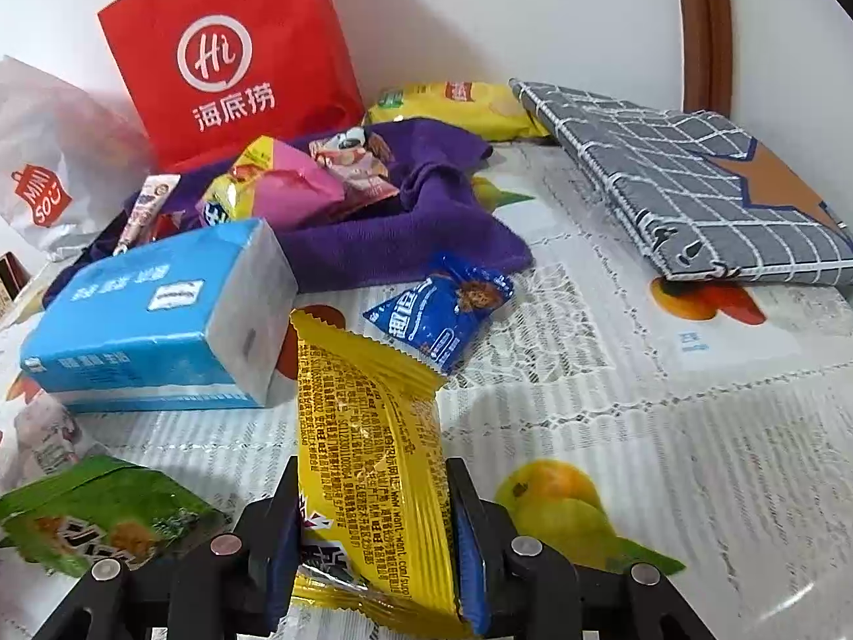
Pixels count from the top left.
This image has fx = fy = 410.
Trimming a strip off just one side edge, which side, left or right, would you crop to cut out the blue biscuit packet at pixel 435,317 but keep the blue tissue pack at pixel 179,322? right
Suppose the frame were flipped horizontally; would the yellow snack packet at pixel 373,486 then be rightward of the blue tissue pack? no
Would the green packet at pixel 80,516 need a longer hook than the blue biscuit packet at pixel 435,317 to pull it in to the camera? no
